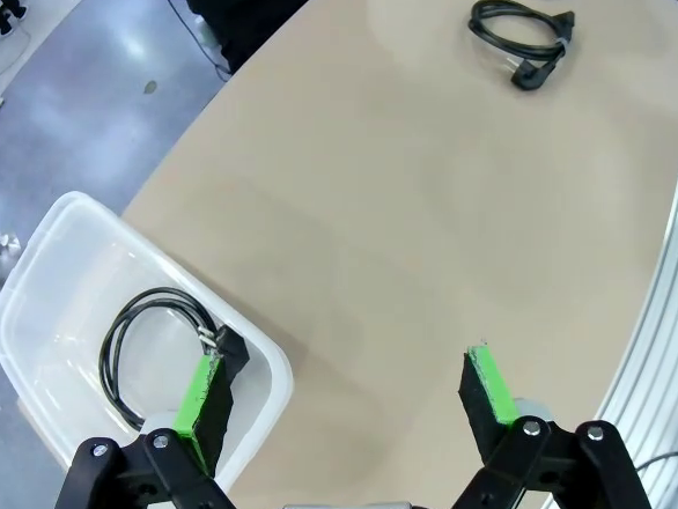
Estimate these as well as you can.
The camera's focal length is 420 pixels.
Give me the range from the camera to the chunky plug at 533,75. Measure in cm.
Roughly 45.6 cm
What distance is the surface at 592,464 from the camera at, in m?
Roughly 0.076 m
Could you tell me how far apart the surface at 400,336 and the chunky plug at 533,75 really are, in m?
Roughly 0.360 m
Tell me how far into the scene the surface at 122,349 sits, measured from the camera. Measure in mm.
Roughly 436 mm
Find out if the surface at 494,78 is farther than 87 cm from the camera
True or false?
False
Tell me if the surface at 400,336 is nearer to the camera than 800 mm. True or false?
True
